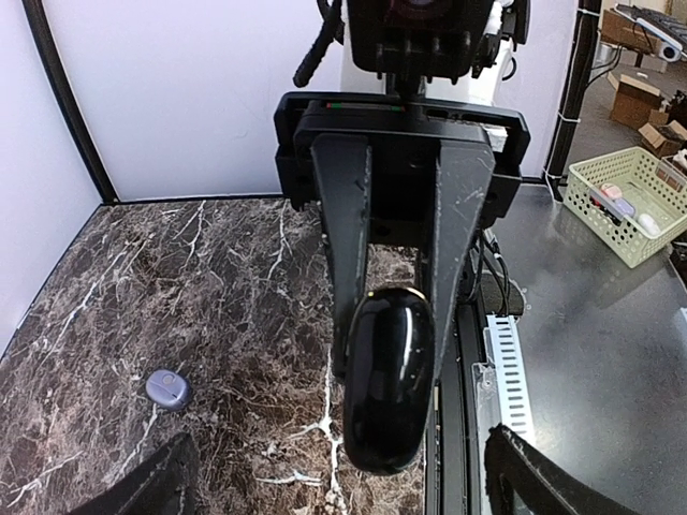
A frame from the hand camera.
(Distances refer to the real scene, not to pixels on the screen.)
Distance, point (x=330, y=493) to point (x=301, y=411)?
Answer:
It comes to 102 mm.
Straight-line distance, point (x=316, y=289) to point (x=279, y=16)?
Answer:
That's roughly 441 mm.
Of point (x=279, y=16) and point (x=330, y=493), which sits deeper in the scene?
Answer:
Farther: point (x=279, y=16)
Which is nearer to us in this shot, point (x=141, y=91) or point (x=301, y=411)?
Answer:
Point (x=301, y=411) is closer to the camera.
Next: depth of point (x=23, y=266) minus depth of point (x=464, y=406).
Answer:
163 mm, approximately.
